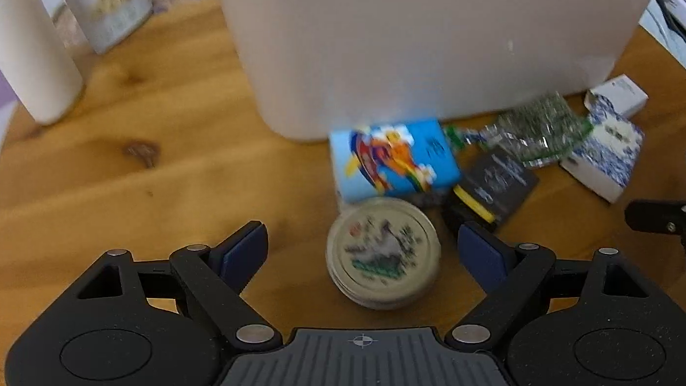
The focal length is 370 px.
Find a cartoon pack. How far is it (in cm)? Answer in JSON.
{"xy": [395, 162], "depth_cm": 19.2}
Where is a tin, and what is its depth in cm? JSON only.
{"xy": [383, 253], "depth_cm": 16.2}
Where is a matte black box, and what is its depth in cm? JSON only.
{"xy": [495, 186], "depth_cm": 17.2}
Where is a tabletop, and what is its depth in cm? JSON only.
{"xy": [145, 172], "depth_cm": 21.3}
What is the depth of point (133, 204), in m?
0.198
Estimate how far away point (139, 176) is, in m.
0.211
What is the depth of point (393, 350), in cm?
5.7
